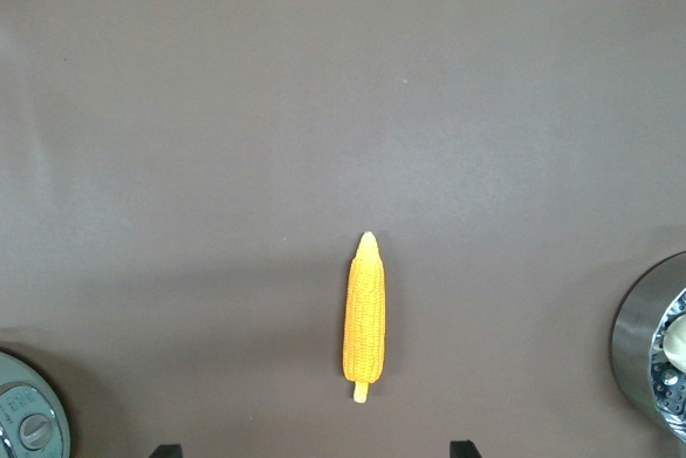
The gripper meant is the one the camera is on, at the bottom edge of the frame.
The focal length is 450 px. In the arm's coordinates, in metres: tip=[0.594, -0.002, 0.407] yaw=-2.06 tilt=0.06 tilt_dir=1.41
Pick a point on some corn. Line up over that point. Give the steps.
Corn: pixel (364, 305)
Where the gripper would land: (354, 290)
Gap right in the picture ≈ 0.012 m
Gap up in the picture ≈ -0.018 m
Picture right, in the arm's axes = (cos(yaw), sin(yaw)) = (cos(-2.06), sin(-2.06)) = (-0.470, -0.883)
Picture up, in the arm's axes = (-sin(yaw), cos(yaw)) = (0.883, -0.470)
Move = gap right · picture right + gap up · picture up = 0.012 · (-0.470, -0.883) + (-0.018) · (0.883, -0.470) = (-0.022, -0.002) m
New position = tip + move = (0.594, -0.002) + (-0.022, -0.002) = (0.572, -0.004) m
Length of the move = √((-0.022)² + (-0.002)²) = 0.022 m
Lined up to begin with (within 0.02 m)? 0.022 ≥ 0.02, so no
